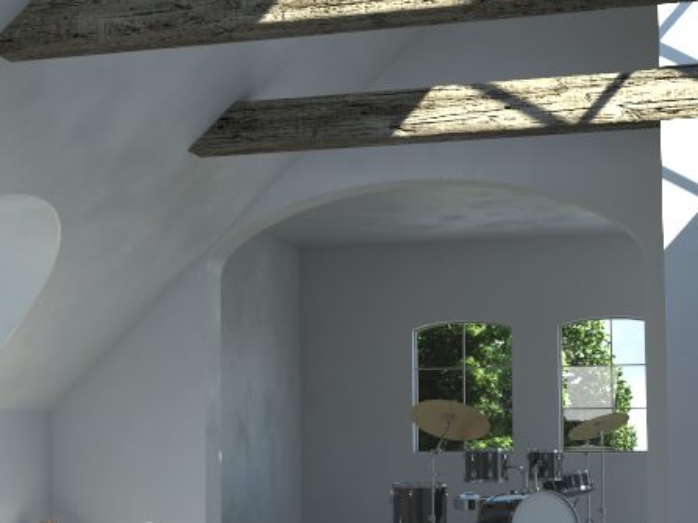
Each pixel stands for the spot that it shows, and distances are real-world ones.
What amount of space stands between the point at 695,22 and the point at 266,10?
8.04 feet

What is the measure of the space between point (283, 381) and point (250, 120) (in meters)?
6.23

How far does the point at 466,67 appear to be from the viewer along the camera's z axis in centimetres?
804

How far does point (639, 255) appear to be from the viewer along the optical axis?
12756 millimetres

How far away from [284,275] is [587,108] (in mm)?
6856

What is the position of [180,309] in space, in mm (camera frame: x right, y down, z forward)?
(-1018, 294, 8347)

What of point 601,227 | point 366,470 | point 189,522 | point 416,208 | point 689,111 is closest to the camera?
point 689,111

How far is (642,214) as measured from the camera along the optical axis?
768 centimetres

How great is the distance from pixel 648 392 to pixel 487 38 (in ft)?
7.27

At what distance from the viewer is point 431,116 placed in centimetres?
676

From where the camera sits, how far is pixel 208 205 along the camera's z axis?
782cm

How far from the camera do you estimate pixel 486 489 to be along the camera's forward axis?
42.3 feet

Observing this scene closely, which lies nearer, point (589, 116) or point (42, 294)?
point (589, 116)

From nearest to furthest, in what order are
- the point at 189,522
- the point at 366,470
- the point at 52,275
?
1. the point at 52,275
2. the point at 189,522
3. the point at 366,470

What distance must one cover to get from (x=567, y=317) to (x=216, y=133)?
6520mm

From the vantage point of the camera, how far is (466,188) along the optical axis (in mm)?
10302

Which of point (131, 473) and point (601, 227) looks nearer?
point (131, 473)

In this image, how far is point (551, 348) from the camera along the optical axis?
42.2 feet

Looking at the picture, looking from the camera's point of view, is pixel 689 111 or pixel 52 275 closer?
pixel 689 111

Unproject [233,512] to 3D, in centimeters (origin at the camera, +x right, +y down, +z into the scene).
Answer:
(-97, 211, 1152)

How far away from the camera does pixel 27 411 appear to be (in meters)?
8.21

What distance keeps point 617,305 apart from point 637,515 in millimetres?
1932

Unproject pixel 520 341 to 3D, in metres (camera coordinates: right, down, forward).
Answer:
(1.61, 0.75, 12.96)
